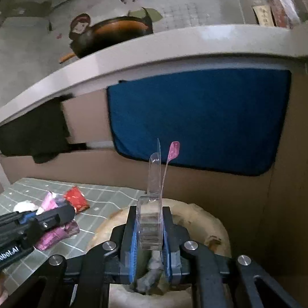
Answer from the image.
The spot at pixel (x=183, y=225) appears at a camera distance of 12.9 inches.
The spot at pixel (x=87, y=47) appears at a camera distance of 20.8 inches.
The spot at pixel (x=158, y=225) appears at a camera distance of 3.5 inches.
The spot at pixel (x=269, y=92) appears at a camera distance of 10.1 inches.
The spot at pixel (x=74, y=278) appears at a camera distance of 2.2 inches.
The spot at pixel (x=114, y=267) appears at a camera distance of 2.6 inches.
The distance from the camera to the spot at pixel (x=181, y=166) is 15.4 inches.
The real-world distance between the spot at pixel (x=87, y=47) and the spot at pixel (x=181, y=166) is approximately 21.1 inches.
